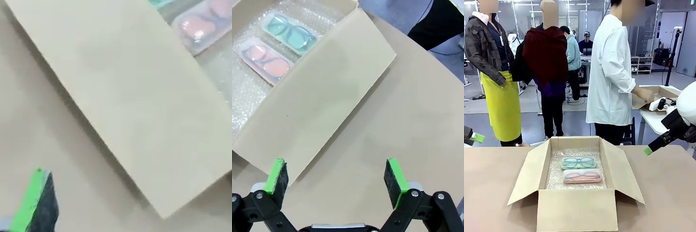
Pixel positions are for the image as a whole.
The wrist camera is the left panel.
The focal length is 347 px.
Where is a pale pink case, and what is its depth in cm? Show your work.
Location: (213, 19)
Edge pixels: (200, 1), (225, 35)
Span in pixels = sqrt((225 - 200)^2 + (35 - 1)^2) = 42 px
Physical span ≈ 6.6 cm
Depth = focal length * physical span / span in pixels = 347 * 6.6 / 42 = 54.5 cm
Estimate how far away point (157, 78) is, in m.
0.363
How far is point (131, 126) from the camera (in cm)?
35.9
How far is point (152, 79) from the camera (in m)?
0.363
